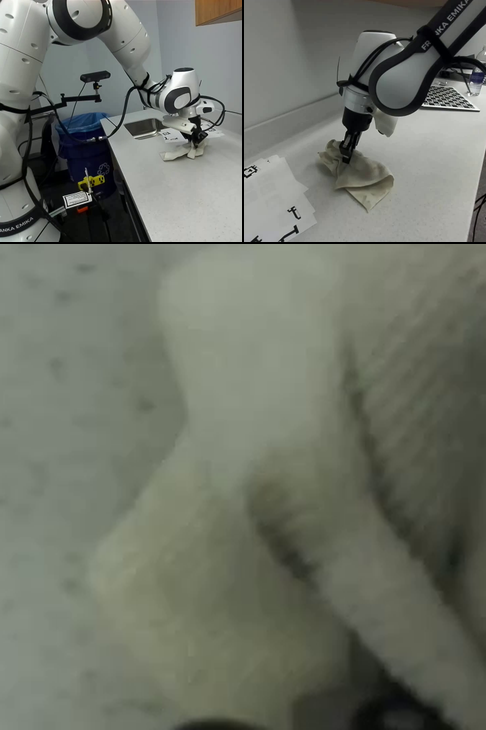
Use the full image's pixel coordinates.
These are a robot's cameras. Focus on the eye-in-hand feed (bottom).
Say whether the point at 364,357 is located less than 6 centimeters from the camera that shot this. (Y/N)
N

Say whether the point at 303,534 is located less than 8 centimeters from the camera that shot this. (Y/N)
N

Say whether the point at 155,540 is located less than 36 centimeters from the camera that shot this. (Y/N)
Y

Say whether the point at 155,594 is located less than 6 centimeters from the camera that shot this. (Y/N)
N

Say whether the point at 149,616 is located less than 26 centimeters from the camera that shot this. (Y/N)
Y

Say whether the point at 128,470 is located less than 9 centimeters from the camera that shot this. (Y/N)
N

